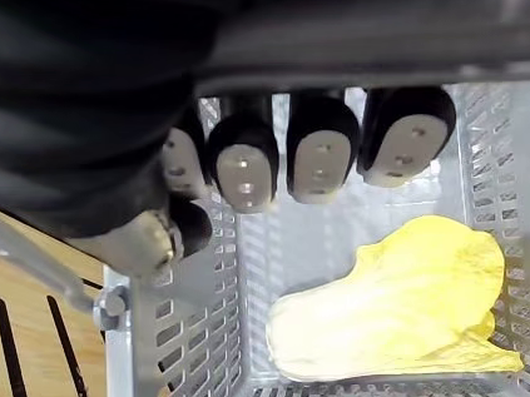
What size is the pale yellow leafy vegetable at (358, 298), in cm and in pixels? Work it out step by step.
True size ~ 16.2 cm
Edges: (276, 303), (499, 291)
Size in the image = sqrt((499 - 276)**2 + (303 - 291)**2) = 223 px
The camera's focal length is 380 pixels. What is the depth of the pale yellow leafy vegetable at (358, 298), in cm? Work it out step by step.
Distance = focal length * true size / size in the image = 380 * 16.2 / 223 = 27.6 cm
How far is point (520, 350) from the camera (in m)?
0.252
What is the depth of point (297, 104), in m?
0.085
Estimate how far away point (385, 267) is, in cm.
29.3
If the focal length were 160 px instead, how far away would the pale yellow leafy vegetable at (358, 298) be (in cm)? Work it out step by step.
Distance = focal length * true size / size in the image = 160 * 16.2 / 223 = 11.6 cm
